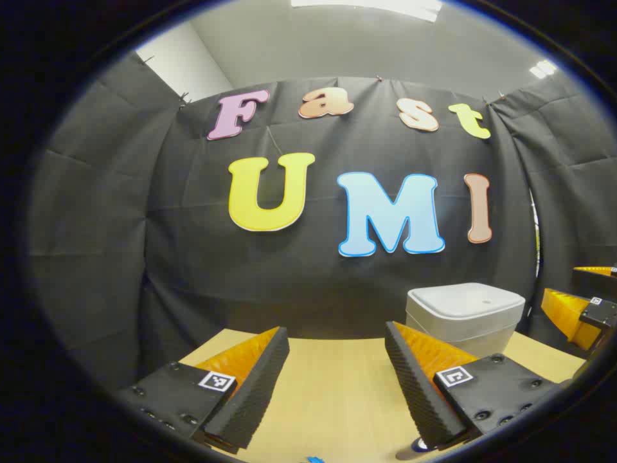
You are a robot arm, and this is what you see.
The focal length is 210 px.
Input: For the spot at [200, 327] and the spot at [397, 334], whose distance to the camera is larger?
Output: spot at [200, 327]
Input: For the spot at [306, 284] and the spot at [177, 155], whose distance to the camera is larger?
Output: spot at [177, 155]
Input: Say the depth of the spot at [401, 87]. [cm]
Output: 71.3
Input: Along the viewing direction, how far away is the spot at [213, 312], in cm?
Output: 73.1
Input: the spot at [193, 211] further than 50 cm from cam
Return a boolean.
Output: true
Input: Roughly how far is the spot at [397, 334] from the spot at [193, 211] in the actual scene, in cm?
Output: 86.7
